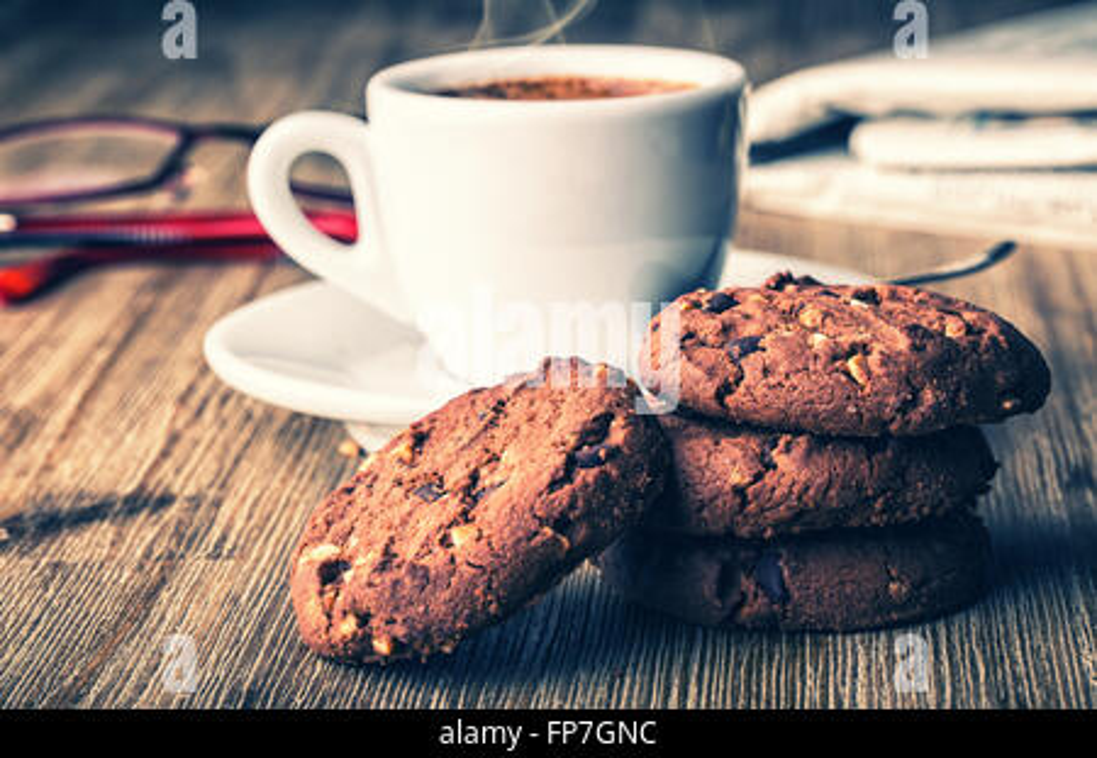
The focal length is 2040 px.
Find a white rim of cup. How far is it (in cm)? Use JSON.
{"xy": [557, 64], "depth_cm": 38.8}
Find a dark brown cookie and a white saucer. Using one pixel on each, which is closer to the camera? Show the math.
Dark brown cookie: at (842, 359), depth ≈ 29.3 cm
White saucer: at (376, 349), depth ≈ 38.6 cm
Comparison: 29.3 < 38.6
Closer to the camera: dark brown cookie
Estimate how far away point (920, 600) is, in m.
0.299
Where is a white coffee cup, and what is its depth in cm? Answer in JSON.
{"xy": [522, 201], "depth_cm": 34.8}
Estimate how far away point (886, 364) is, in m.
0.289
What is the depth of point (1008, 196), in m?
0.463
